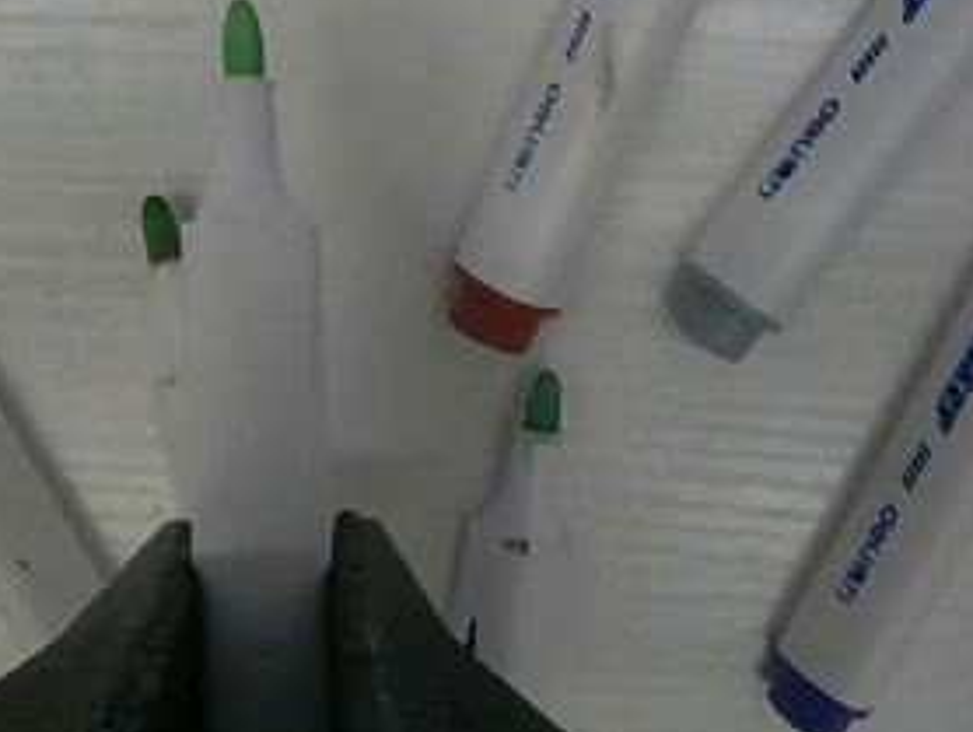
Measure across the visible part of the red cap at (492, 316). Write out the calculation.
Actual span ≈ 1.1 cm
Opposite edges: (449, 297), (535, 335)
Span in the image = sqrt((535 - 449)^2 + (335 - 297)^2) = 94 px
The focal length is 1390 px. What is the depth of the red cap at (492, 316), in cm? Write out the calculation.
Distance = focal length * actual span / span in the image = 1390 * 1.1 / 94 = 16.3 cm
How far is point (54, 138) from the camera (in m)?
0.16
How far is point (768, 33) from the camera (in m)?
0.15
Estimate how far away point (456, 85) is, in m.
0.15
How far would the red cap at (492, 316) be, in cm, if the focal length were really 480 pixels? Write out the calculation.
Distance = focal length * actual span / span in the image = 480 * 1.1 / 94 = 5.6 cm
